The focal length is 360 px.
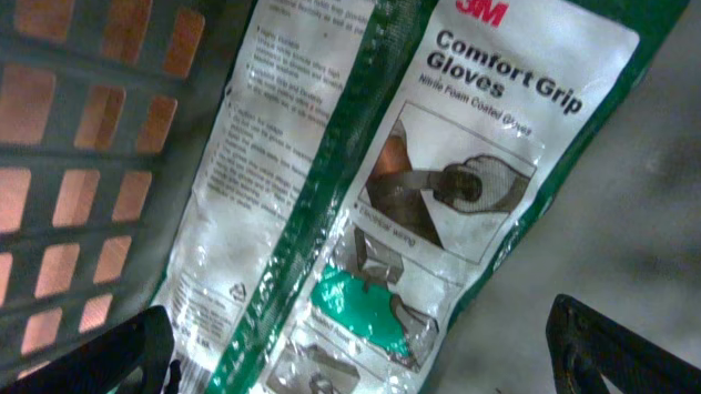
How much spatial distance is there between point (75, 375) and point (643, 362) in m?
0.101

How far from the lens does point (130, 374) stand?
0.263 ft

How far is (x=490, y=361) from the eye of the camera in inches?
5.69

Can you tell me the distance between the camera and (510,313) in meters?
0.140

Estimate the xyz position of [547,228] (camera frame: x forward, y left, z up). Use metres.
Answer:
(0.133, -0.073, -0.012)

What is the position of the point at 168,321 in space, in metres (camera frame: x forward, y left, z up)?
(0.095, 0.049, -0.033)

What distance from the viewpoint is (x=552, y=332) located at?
8.1cm

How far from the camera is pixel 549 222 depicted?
0.132m

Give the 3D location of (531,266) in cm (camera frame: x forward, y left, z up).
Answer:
(13.6, -6.9, -2.7)

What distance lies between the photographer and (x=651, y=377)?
0.197 ft

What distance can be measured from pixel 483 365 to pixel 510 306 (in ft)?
0.091

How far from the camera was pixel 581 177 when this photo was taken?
0.127 meters

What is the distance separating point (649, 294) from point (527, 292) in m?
0.039

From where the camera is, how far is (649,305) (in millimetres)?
124

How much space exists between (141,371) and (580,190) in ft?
0.476

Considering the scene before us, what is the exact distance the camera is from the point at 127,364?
77 millimetres
